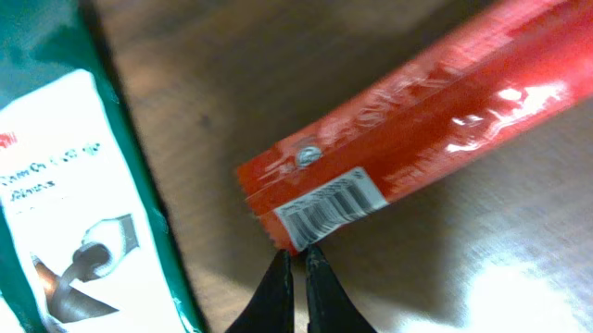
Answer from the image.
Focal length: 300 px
In the plane perpendicular to the gripper's axis, the tool must move to align with the packet at (x=503, y=74) by 5 cm to the right and 6 cm up.
The packet at (x=503, y=74) has a depth from the camera of 6 cm.
